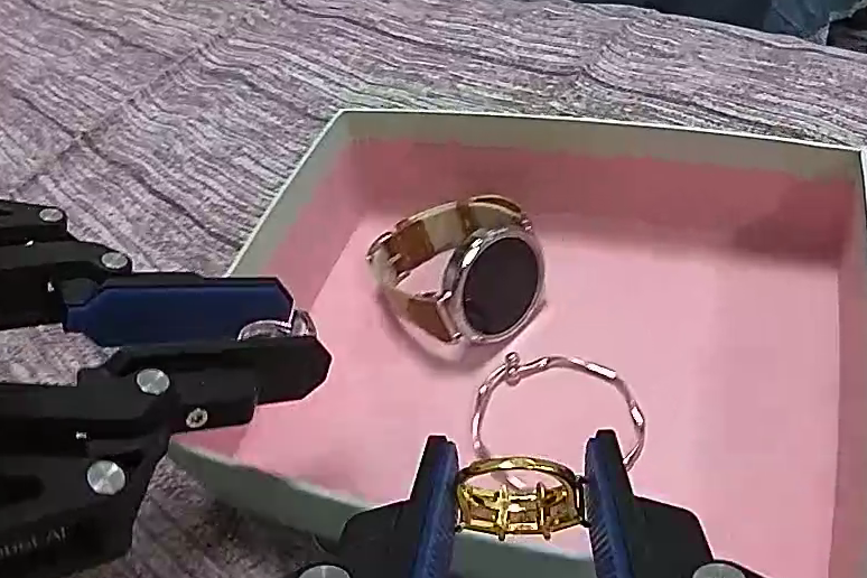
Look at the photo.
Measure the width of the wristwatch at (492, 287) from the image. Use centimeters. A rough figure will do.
Approximately 5 cm.
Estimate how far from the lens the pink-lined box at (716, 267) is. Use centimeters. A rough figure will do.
Roughly 25 cm.
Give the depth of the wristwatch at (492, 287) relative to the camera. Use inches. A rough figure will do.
Depth: 9 in.
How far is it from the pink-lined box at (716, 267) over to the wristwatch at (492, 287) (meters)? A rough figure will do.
About 0.08 m apart.
